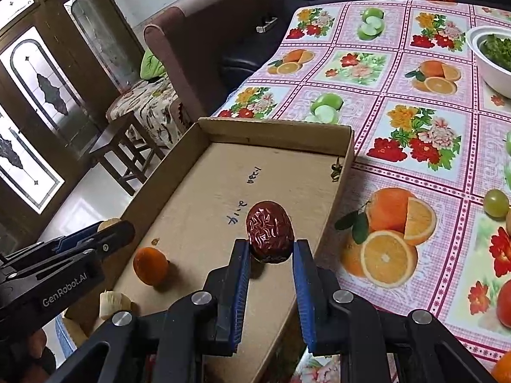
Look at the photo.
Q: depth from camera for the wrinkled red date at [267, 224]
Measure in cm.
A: 12.4
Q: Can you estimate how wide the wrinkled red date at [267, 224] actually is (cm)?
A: 2.1
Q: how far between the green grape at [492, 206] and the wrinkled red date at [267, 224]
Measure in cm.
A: 18.3
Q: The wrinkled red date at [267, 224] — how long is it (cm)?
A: 3.1
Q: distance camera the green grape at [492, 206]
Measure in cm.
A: 15.6
